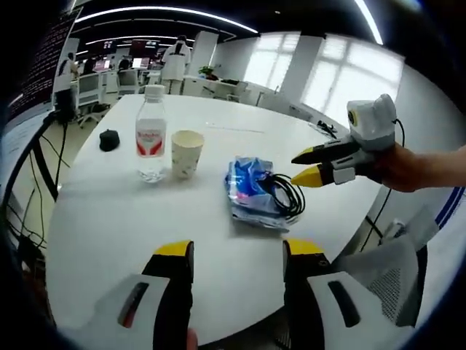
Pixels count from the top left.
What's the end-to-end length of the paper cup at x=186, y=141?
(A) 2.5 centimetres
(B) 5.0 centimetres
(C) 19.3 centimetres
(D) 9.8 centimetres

D

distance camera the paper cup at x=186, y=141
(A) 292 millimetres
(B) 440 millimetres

A

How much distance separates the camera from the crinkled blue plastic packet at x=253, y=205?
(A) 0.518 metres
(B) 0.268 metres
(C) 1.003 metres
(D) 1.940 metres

B

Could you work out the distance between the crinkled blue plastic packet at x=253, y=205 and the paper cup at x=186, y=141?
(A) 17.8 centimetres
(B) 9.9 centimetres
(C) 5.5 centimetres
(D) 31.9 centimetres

A

